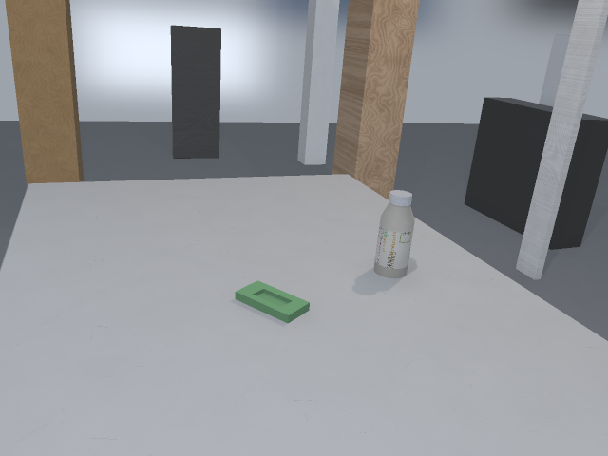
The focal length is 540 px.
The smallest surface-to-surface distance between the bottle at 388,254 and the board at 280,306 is 15 cm.
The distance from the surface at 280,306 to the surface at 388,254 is 18 cm.
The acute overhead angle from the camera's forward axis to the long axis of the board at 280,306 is 55 degrees.
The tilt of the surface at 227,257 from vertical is 90 degrees.
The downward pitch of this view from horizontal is 21 degrees.
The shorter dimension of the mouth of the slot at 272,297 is 2 cm.
